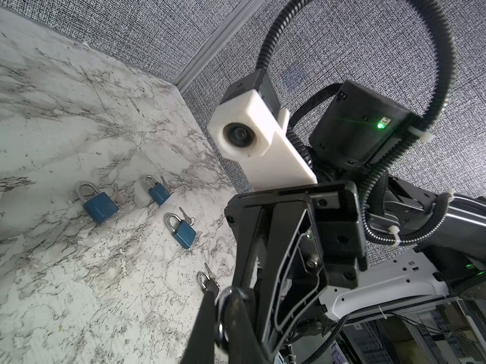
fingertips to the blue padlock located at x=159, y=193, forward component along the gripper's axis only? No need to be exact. Around 30 cm.
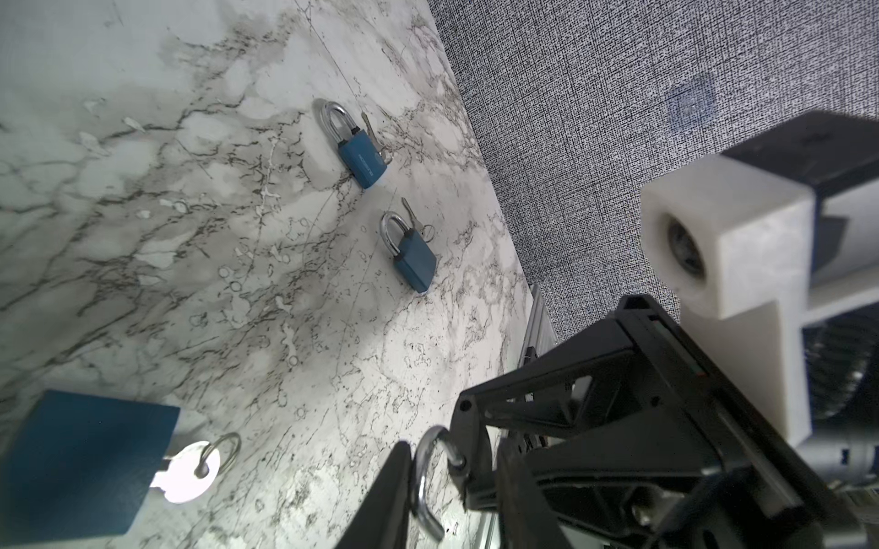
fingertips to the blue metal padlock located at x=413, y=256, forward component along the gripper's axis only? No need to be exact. Around 19 cm.
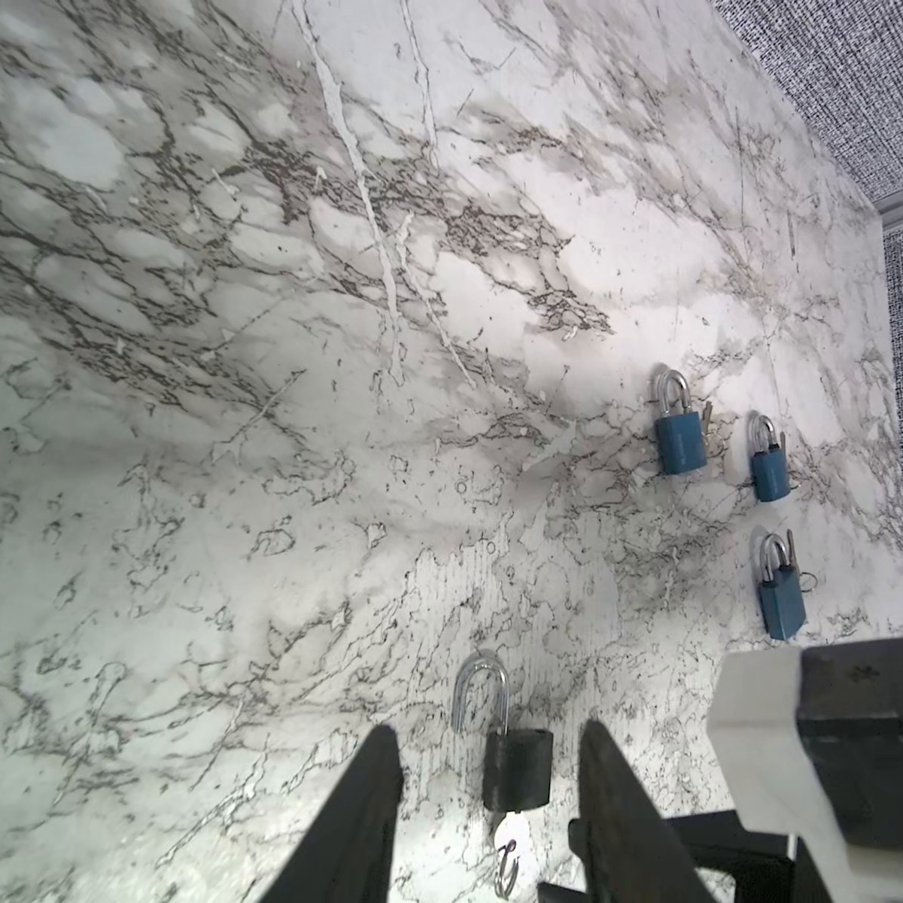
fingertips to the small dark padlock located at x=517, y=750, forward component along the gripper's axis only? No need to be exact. Around 8 cm.
